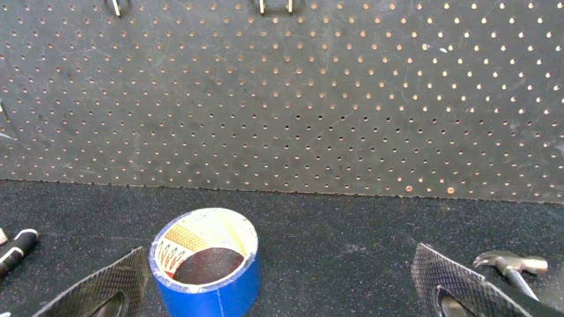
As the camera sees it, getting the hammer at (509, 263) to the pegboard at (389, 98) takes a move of 94 millimetres left, 163 millimetres up and 48 millimetres forward.
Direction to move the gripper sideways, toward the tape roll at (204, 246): left.
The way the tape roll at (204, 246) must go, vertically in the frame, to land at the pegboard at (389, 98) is up.
